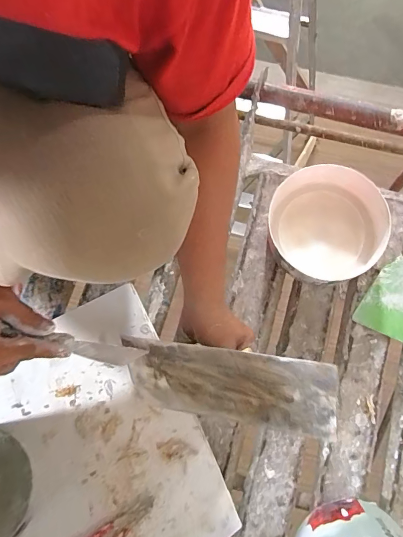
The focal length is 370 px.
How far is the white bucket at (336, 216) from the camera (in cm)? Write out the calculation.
Opposite edges: (267, 224), (391, 224)
Physical size ≈ 20.0 cm
Size in the image = 391 - 267 = 124 px
Depth = focal length · physical size / size in the image = 370 · 20.0 / 124 = 59.7 cm
